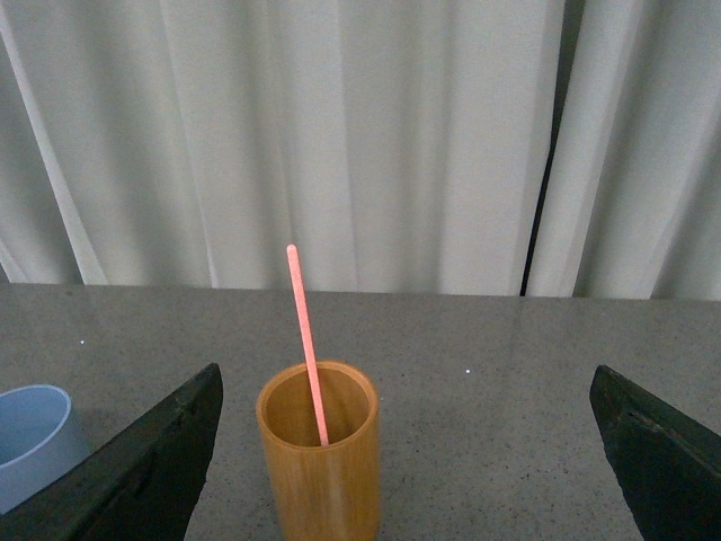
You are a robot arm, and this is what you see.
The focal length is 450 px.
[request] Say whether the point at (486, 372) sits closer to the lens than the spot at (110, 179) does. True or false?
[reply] true
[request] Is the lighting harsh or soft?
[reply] Soft and fairly even
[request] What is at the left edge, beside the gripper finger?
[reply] A light blue cup
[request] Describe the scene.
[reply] An orange-brown cup with a pink straw-like stick in it stands on a dark gray surface, with a light blue cup partly in view at the left. Pale gray curtains hang behind the surface. Two dark gripper fingers reach in from the lower left and right.
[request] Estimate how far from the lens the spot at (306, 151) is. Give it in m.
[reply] 0.556
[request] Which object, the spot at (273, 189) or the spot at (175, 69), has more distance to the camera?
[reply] spot at (273, 189)
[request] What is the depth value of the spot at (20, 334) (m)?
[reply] 0.579
